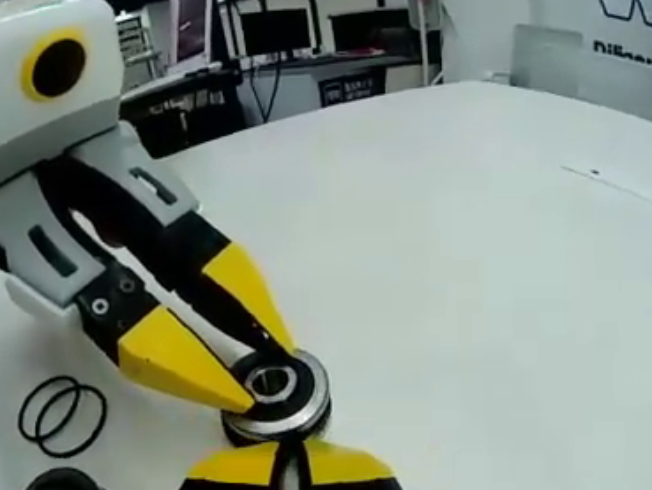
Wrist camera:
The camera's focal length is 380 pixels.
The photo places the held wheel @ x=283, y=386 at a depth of 13.0 cm.
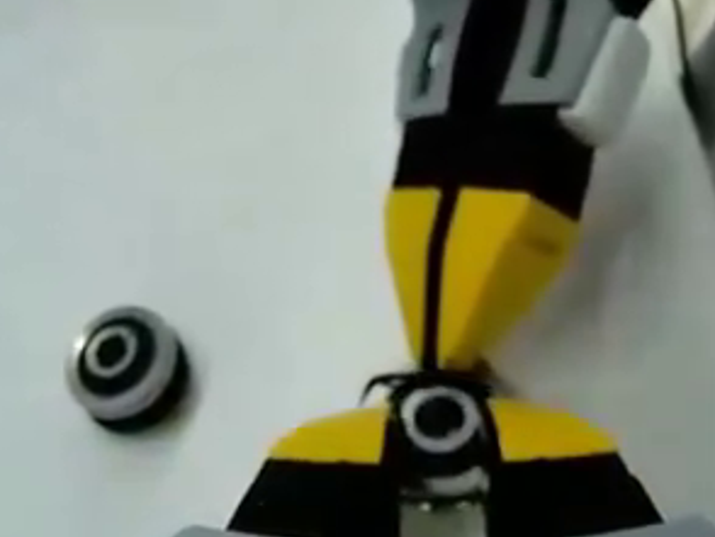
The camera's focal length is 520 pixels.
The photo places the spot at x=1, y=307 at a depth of 19.9 cm.
